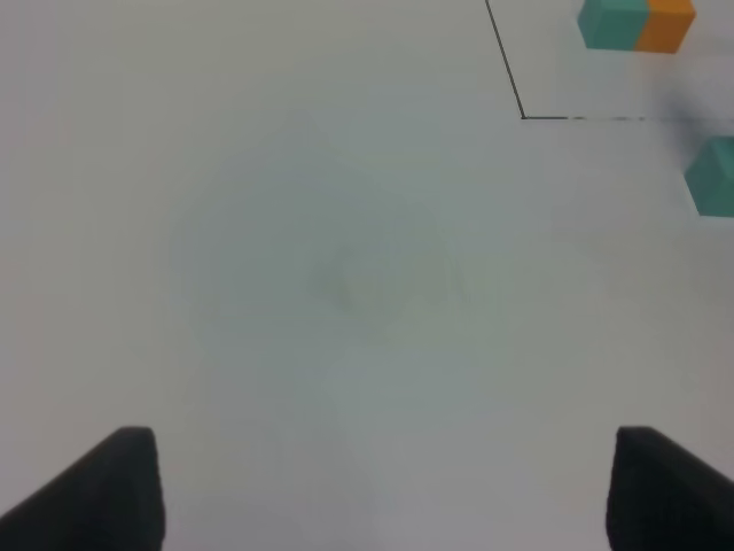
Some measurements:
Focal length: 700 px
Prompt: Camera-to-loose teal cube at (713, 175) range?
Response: It's 44.1 cm away.

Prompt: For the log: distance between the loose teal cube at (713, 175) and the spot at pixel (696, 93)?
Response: Roughly 11.5 cm in a straight line.

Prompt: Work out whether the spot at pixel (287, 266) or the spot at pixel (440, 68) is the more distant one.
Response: The spot at pixel (440, 68) is deeper.

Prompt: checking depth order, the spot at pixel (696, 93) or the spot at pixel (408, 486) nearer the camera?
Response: Closer: the spot at pixel (408, 486)

